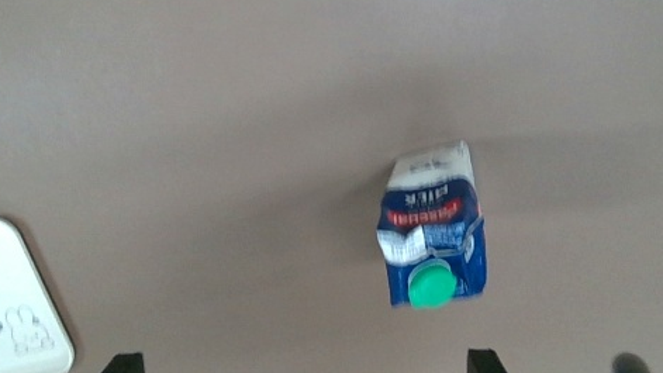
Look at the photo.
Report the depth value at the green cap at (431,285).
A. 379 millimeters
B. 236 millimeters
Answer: A
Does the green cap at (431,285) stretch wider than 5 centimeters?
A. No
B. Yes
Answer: A
